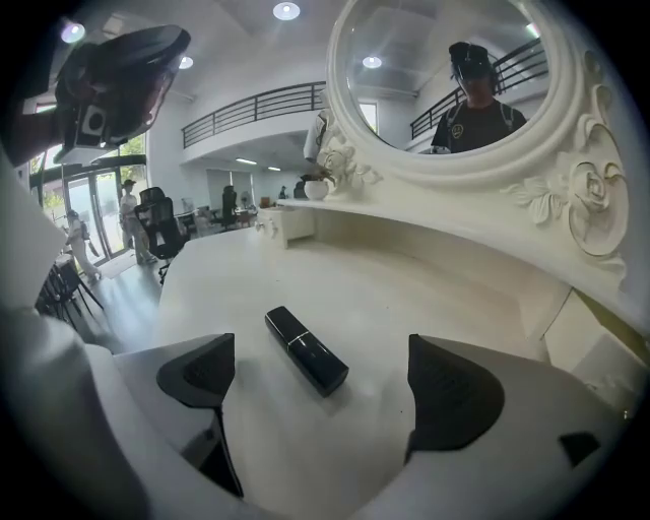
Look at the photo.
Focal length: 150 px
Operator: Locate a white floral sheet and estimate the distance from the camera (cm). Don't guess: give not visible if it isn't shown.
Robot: not visible
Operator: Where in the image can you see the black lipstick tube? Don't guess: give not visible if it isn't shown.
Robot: (306, 351)
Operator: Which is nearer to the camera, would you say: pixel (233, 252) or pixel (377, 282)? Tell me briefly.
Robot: Between pixel (233, 252) and pixel (377, 282), the one closer to the camera is pixel (377, 282).
